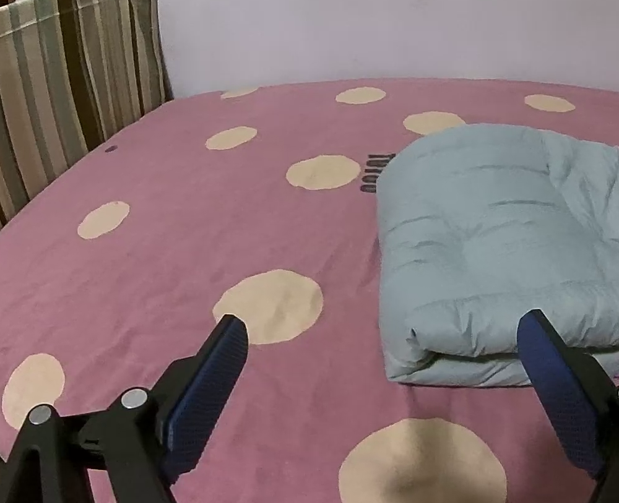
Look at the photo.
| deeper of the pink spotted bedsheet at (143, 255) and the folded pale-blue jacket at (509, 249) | pink spotted bedsheet |
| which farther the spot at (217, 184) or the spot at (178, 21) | spot at (178, 21) |
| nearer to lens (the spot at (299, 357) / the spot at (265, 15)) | spot at (299, 357) |
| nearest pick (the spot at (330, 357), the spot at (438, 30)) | spot at (330, 357) |
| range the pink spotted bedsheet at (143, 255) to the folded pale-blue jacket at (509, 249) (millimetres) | 408 |
